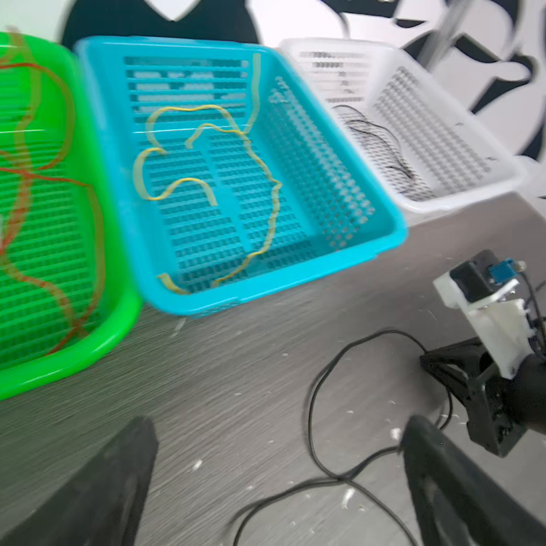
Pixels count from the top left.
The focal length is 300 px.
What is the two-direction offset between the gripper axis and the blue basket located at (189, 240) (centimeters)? Shift 9.7 cm to the left and 5.1 cm down.
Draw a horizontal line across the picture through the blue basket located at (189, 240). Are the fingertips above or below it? The fingertips appear below the blue basket located at (189, 240) in the picture.
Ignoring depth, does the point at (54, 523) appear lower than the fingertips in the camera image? Yes.
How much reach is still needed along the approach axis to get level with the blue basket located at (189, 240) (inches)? 10.5 in.
